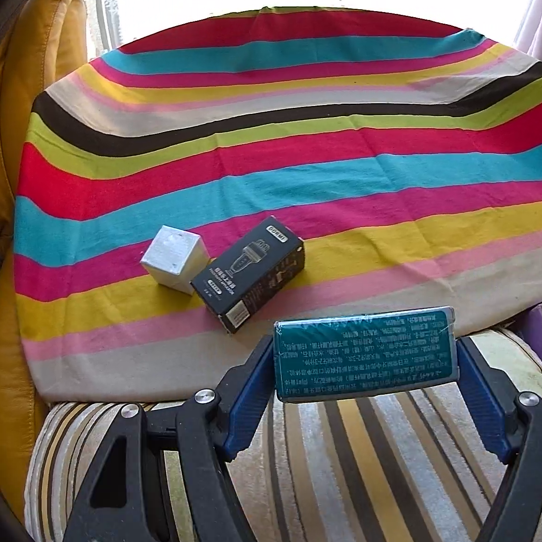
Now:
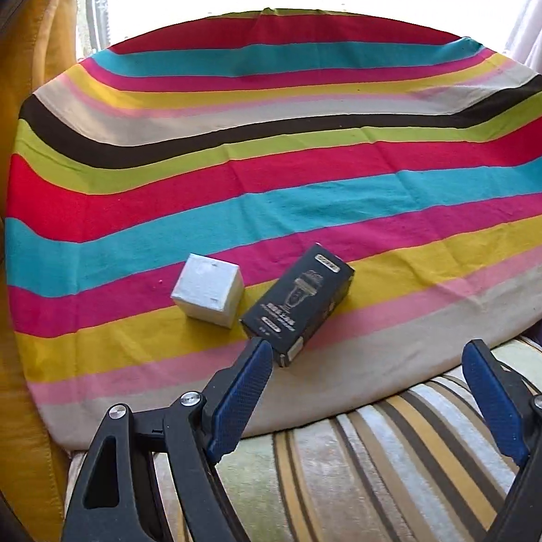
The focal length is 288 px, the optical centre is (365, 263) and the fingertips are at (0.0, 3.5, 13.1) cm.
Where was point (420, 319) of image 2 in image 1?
[379, 297]
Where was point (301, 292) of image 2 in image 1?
[246, 259]
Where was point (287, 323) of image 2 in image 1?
[228, 287]
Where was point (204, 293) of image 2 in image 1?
[166, 259]
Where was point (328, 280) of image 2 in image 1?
[275, 249]
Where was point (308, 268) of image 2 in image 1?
[258, 238]
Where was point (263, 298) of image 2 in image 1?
[212, 263]
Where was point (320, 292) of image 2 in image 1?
[265, 260]
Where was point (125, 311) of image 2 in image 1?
[109, 278]
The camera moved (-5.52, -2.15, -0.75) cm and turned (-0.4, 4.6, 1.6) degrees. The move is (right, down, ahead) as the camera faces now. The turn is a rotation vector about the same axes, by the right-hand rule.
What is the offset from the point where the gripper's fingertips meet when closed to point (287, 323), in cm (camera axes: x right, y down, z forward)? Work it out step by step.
Match in image 1: (228, 287)
Lens distortion: too large to triangulate
Depth ≈ 17.9 cm
Right of the camera ≈ -5.1 cm
Down from the camera ≈ 3.9 cm
Offset = (right, down, depth) - fingertips = (-5.1, 3.9, 17.9) - (0.0, 3.5, 13.1) = (-5.1, 0.4, 4.8) cm
Between the fingers? no
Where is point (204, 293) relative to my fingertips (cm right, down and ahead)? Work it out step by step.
Match in image 1: (166, 259)
Lens distortion: too large to triangulate
Depth ≈ 18.1 cm
Right of the camera ≈ -11.5 cm
Down from the camera ≈ 2.1 cm
Offset = (right, down, depth) - fingertips = (-11.5, 2.1, 18.1) - (0.0, 3.5, 13.1) = (-11.5, -1.4, 5.0) cm
Between the fingers? no
